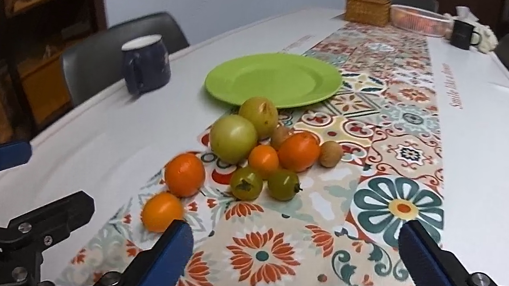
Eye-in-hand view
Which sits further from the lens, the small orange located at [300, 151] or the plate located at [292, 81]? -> the plate
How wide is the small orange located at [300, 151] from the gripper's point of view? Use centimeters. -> 4.3cm
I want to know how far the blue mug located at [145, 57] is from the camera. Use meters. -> 0.395m
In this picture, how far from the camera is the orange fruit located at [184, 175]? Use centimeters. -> 22.8cm
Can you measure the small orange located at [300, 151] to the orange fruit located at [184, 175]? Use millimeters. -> 109mm
